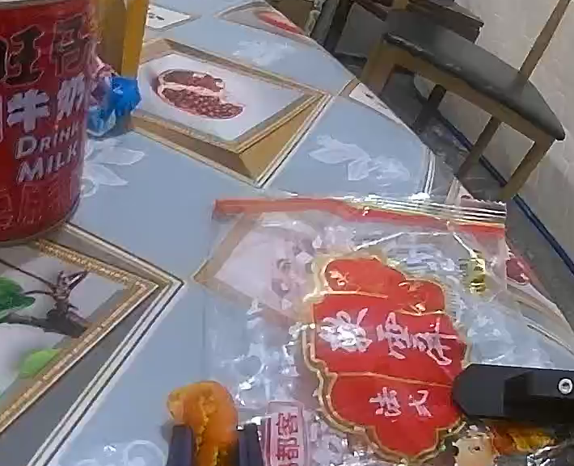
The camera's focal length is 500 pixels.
Question: Quick check: how far is the wooden chair at (471,64) from the yellow box at (125,7)?
Answer: 86.4 cm.

Question: camera to the wooden chair at (471,64) distance pls
Answer: 92.3 cm.

Question: Which lies at the greater depth: the spot at pixel (334,117) or the spot at pixel (265,178)?
Answer: The spot at pixel (334,117).

Question: Please report the distance between the lens and the yellow box at (125,7).
Answer: 22.5 cm.

Question: Which is nearer to the camera, would you say: the spot at pixel (361,44) or the blue wrapper at (112,99)?
Answer: The blue wrapper at (112,99).

